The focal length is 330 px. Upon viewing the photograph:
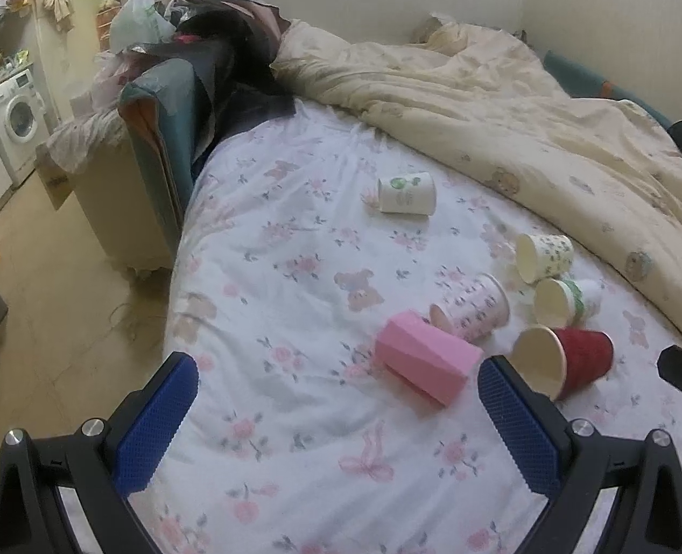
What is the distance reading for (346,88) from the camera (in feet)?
2.438

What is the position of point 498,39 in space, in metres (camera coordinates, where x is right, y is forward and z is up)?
(0.655, 0.990, 0.965)

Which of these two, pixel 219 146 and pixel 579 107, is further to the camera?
pixel 579 107

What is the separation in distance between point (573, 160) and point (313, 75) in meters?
0.702

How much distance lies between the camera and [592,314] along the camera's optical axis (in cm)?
33.6

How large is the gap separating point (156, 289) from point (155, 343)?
0.202 m

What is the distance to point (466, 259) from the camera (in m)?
0.450

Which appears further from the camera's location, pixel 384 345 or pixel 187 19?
pixel 187 19

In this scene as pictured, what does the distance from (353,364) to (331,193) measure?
0.292 metres

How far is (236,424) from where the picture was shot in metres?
0.276

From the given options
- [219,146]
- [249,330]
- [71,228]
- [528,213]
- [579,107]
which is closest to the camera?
[249,330]

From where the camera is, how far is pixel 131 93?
336 mm

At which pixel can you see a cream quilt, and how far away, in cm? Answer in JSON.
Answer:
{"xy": [524, 121], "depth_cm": 68.7}

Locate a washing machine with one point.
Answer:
(20, 118)

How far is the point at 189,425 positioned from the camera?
261 millimetres

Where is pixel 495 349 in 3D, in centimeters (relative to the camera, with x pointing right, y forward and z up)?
(17.9, 35.0, -8.6)

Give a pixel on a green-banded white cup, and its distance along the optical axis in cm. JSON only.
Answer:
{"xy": [564, 301], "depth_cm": 32.6}

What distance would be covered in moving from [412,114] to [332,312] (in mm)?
486

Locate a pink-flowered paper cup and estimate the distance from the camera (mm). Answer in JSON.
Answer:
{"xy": [478, 307], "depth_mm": 323}

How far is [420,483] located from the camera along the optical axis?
0.249 metres

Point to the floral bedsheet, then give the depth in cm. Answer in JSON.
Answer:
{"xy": [292, 455], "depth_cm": 26.5}

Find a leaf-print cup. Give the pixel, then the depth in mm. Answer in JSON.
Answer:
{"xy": [545, 256], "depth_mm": 378}

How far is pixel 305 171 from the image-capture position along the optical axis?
554 millimetres
